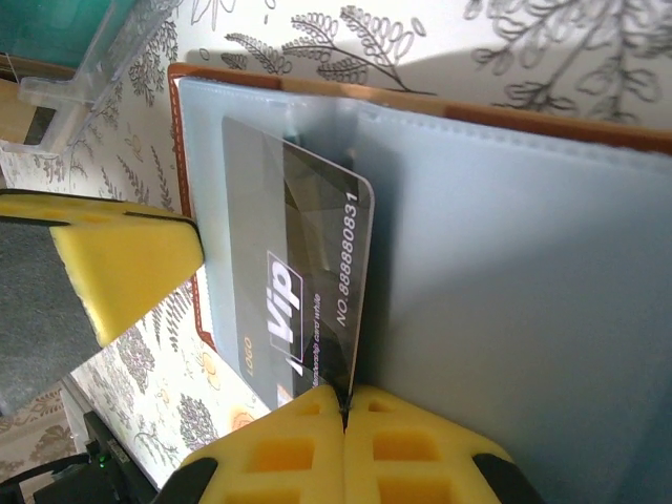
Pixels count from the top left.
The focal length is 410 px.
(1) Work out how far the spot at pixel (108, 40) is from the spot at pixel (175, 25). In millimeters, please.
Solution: 46
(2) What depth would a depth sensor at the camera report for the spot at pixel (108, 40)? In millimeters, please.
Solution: 157
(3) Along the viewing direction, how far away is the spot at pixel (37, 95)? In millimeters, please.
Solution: 180
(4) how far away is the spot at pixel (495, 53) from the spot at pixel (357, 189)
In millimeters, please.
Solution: 31
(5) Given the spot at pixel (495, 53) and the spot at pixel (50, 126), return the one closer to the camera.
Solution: spot at pixel (495, 53)
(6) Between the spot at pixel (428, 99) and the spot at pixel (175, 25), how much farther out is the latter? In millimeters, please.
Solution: 62
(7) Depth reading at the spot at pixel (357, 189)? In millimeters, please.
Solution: 68
